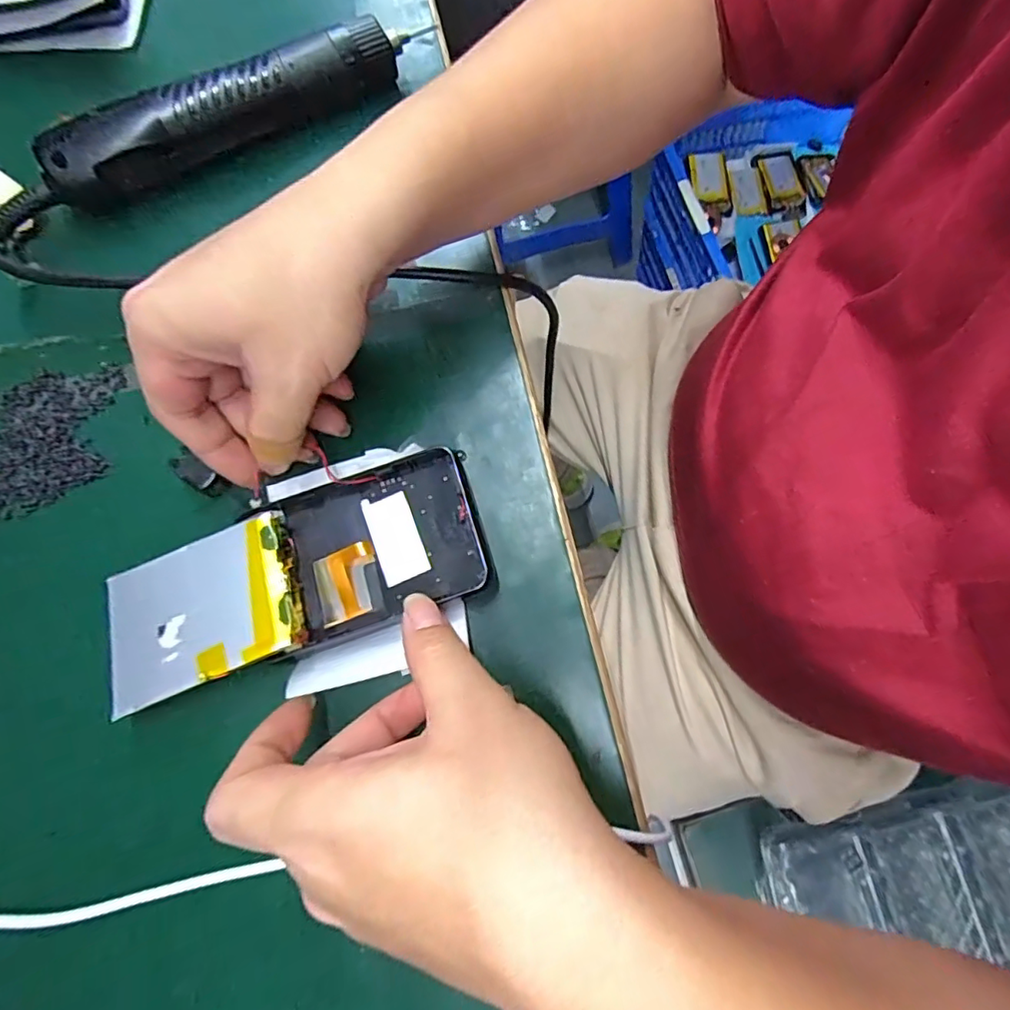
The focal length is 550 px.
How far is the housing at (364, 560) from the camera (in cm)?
25.3
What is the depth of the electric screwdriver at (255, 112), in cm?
31.7
